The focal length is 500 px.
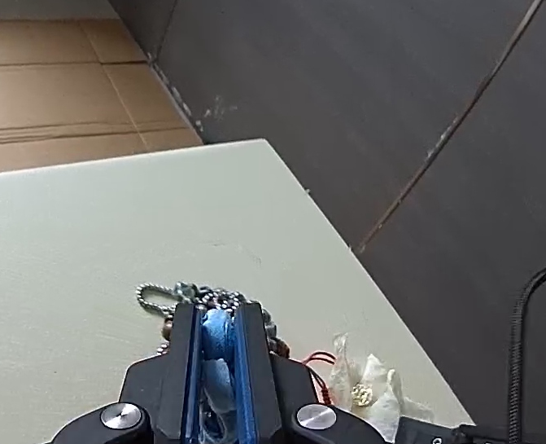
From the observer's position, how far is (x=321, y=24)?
0.773 meters

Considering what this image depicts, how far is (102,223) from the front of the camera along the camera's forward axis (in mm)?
278

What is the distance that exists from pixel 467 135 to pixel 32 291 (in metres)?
0.561

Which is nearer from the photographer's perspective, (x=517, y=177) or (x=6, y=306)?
(x=6, y=306)

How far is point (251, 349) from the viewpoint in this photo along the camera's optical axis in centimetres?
10.4

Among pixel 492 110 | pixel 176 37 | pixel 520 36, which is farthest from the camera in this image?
pixel 176 37

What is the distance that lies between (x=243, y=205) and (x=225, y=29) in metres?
0.737

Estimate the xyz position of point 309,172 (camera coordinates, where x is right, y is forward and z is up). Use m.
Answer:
(0.063, 0.855, 0.084)

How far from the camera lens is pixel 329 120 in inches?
31.53

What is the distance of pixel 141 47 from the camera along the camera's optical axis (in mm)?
1238

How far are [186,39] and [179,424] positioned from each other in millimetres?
1108

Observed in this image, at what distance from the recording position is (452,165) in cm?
64.6

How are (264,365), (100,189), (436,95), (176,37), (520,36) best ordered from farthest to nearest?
(176,37) → (436,95) → (520,36) → (100,189) → (264,365)

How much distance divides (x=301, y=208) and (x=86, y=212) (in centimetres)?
15.0

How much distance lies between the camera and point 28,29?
111.6 cm

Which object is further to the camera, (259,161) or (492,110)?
(492,110)

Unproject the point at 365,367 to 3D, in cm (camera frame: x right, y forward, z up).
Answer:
(5.6, 28.5, -8.6)

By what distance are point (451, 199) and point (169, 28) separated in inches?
31.60

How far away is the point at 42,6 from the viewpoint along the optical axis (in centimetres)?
121.2

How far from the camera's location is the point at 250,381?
0.308 feet

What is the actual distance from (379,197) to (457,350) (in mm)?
258

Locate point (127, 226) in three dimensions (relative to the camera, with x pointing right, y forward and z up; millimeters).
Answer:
(-85, 285, -3)

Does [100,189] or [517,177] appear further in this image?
[517,177]
